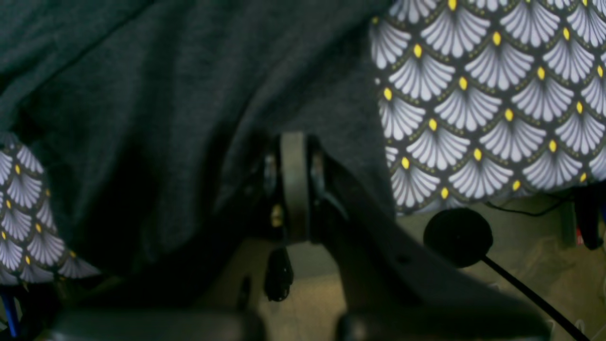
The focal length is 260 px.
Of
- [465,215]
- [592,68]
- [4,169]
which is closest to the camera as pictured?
[592,68]

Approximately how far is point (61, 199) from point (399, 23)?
0.209m

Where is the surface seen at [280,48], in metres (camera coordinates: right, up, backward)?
(-0.012, 0.063, -0.134)

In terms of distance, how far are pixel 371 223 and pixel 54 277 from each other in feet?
0.729

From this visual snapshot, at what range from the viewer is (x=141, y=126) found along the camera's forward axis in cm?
14.5

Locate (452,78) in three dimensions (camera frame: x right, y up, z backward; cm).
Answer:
(7.9, 4.9, -13.7)

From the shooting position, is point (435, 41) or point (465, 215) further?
point (465, 215)

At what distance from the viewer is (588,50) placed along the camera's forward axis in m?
0.129

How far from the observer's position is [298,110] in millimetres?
141

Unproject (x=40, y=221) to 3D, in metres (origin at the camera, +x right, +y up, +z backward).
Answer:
(-0.171, -0.033, -0.166)

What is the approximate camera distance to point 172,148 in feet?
0.481

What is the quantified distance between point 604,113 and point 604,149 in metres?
0.019

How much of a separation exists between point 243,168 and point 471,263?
1.043 m

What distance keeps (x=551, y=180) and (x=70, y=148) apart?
0.274 m

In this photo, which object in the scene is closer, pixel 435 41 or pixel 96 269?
pixel 435 41

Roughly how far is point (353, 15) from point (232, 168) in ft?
0.336

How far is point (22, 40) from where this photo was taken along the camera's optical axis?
14.1cm

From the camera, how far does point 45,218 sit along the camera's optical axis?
16.5 cm

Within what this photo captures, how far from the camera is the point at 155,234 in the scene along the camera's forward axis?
6.08 inches

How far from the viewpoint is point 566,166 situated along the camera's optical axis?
0.457 ft

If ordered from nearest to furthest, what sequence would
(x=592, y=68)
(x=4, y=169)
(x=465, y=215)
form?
(x=592, y=68) → (x=4, y=169) → (x=465, y=215)

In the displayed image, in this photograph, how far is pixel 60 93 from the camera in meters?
0.146

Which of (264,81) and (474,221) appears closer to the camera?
(264,81)
